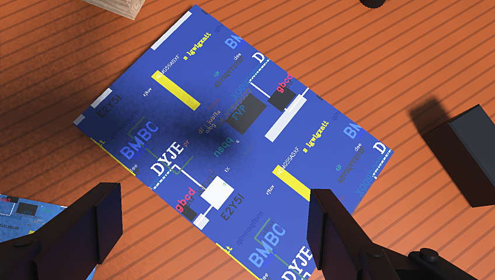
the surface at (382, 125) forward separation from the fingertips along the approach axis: 14.6 centimetres
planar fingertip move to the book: right: 0.4 centimetres, then up: 0.3 centimetres
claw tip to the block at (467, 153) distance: 20.4 centimetres
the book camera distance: 26.1 centimetres
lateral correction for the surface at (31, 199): left
